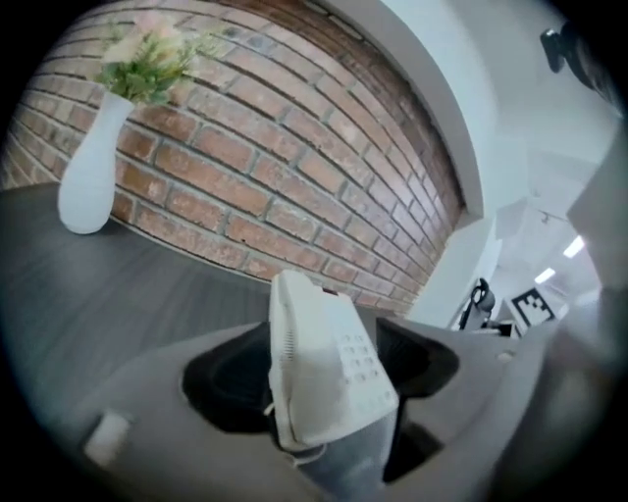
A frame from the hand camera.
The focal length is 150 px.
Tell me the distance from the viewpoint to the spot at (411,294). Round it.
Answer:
66 cm
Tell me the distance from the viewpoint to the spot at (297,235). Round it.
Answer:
32 cm
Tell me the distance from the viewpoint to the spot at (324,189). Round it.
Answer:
31 cm
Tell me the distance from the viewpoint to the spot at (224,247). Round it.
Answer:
27 cm
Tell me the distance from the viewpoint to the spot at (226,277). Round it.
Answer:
26 cm
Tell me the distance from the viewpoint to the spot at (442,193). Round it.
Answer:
50 cm
